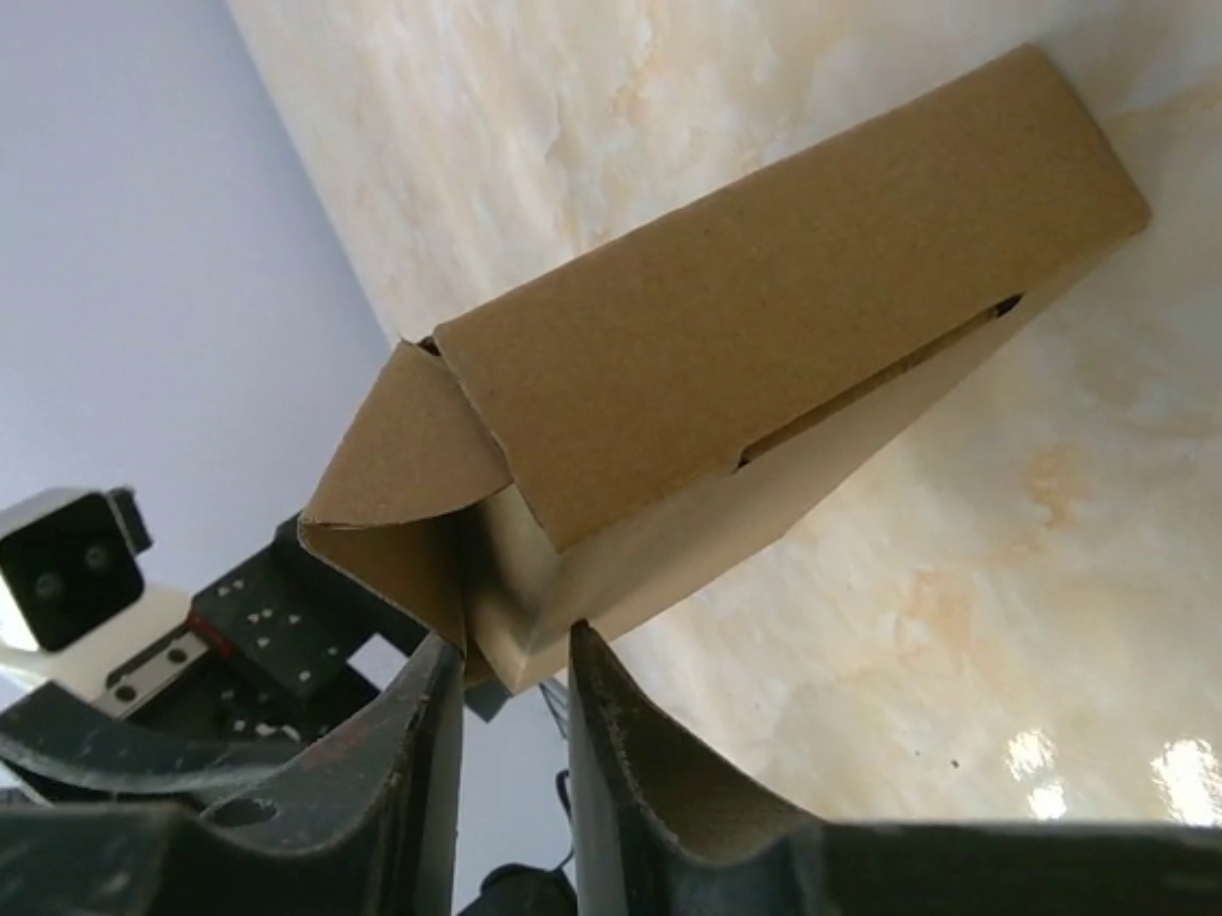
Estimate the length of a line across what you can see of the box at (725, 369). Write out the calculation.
Real size ≈ 10.4 cm
Edge pixels: (355, 576), (1113, 153)
Size in pixels = √((1113 − 355)² + (576 − 153)²) = 868 px
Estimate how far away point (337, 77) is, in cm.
42.0
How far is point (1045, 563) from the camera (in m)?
0.14
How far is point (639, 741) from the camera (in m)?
0.09
